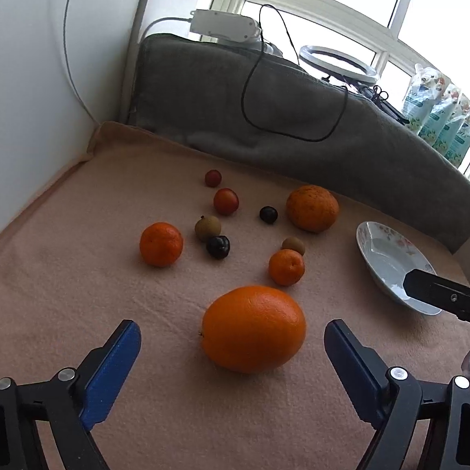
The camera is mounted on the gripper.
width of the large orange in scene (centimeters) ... 7.2
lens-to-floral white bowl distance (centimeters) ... 34.3
